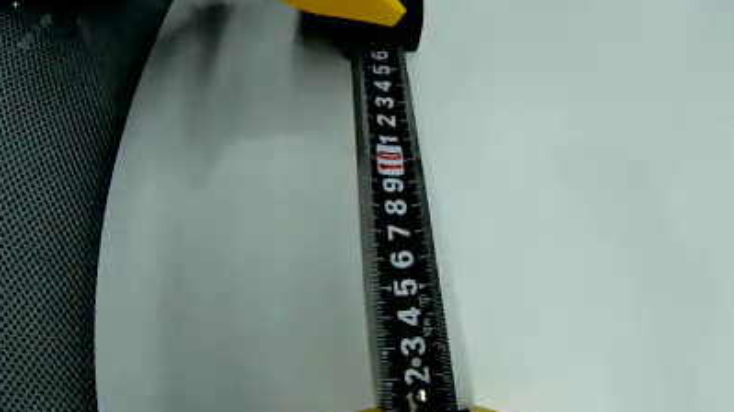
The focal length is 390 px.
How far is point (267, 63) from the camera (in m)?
0.185
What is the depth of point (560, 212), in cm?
15.1
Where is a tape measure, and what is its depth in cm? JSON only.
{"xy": [407, 313], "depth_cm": 11.7}
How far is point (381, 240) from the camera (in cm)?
12.5
